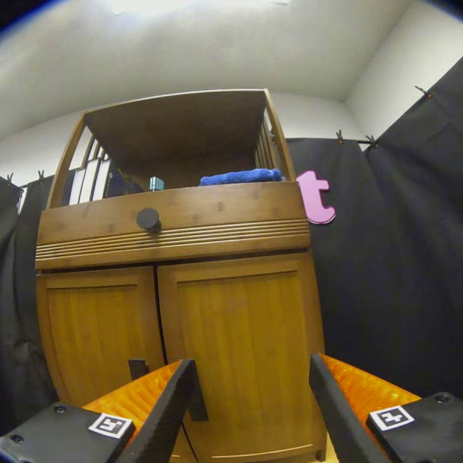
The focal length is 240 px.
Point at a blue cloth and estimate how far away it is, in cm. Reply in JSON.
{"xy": [258, 175], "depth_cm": 49.8}
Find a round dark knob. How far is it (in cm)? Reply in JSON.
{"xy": [149, 220], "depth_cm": 39.3}
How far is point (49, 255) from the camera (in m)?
0.40
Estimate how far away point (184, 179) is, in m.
0.88
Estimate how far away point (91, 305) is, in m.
0.40
